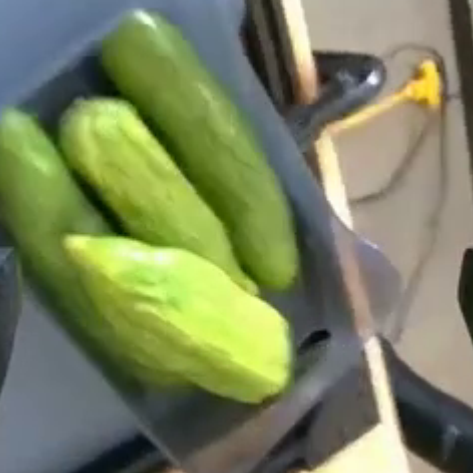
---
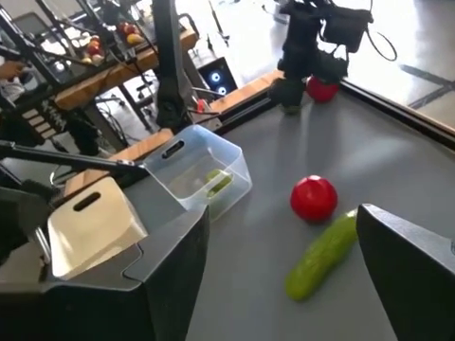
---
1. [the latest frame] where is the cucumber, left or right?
right
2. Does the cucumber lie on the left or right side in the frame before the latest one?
left
